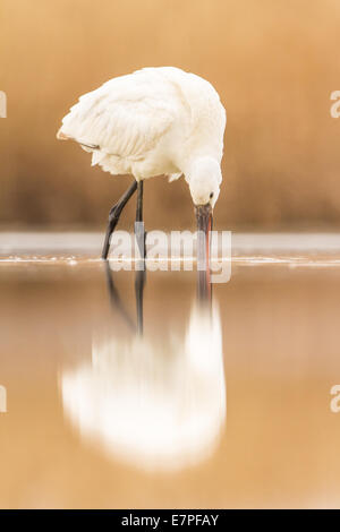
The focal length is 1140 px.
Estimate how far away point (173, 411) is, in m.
1.479
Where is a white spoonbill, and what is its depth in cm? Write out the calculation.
Pixel: (154, 135)
Edges: (79, 101), (220, 164)
Apparent span = sqrt((220 - 79)**2 + (164 - 101)**2) = 154 px
Real span ~ 39.0 cm
Depth = focal length * real span / apparent span = 1140 * 39.0 / 154 = 288.7 cm
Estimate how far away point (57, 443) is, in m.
1.416
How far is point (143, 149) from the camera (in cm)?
289.8
